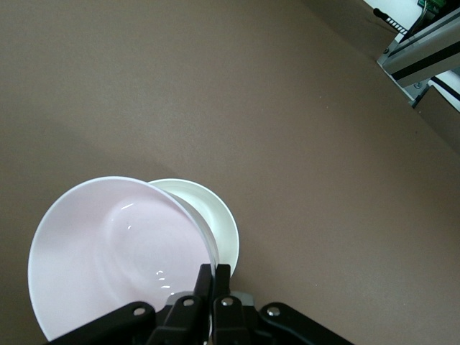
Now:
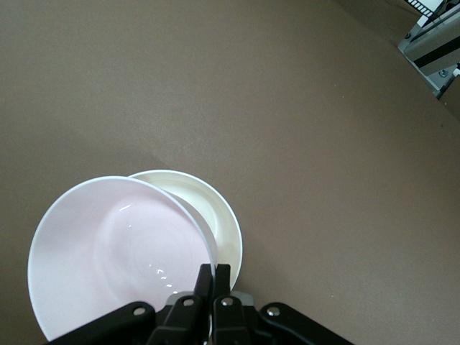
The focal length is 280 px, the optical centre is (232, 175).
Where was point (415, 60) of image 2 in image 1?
[393, 73]
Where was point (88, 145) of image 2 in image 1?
[97, 154]
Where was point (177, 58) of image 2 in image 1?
[177, 73]
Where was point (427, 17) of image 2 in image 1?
[403, 35]
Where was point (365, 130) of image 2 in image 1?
[347, 137]
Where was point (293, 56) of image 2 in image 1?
[282, 70]
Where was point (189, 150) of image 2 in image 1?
[188, 158]
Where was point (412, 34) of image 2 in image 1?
[390, 50]
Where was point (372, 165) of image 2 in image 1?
[353, 169]
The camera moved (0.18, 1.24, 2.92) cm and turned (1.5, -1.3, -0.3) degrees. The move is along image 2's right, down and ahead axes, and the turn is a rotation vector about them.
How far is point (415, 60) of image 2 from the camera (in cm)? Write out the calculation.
In image 1: (393, 73)
Lens distortion: small
Without the rotation = (393, 73) rotated by (-1.5, 1.3, 0.3) degrees = (401, 81)
Parallax in y = 81 - 60 = 21 px
Pixels from centre = 81 - 175 = -94 px
Depth = (focal length · move down - pixels from centre · move ahead) / parallax = (280 · 1.24 - (-94) · 2.92) / 21 = (347.2 - (-274.48)) / 21 = 621.68 / 21 = 29.6 cm
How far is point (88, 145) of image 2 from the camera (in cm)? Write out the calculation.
In image 1: (97, 154)
Lens distortion: small
Without the rotation = (97, 154) rotated by (-1.5, 1.3, 0.3) degrees = (105, 161)
Parallax in x = 105 - 88 = 17 px
Pixels from centre = 105 - 232 = -127 px
Depth = (focal length · move right - pixels from centre · move ahead) / parallax = (280 · 0.18 - (-127) · 2.92) / 17 = (50.4 - (-370.84)) / 17 = 421.24 / 17 = 24.8 cm
